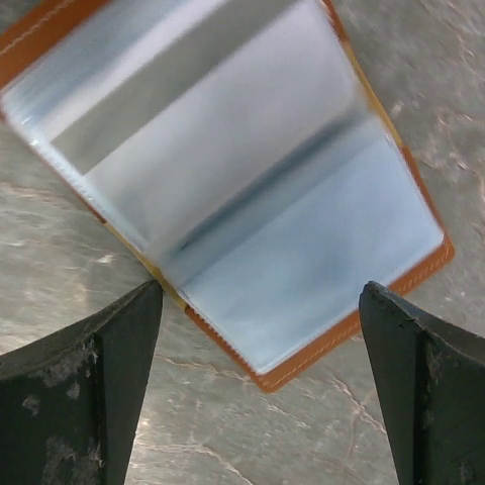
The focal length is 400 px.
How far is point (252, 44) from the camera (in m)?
0.12
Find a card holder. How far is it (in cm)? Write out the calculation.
Position in the image: (218, 136)
Opposite edges: (124, 240), (344, 31)
Span in pixels = √((344 − 124)² + (240 − 31)²) = 303 px
Real span ≈ 10.3 cm
Depth = focal length × real span / span in pixels = 400 × 10.3 / 303 = 13.6 cm
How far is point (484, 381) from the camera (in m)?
0.07
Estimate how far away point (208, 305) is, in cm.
14.7
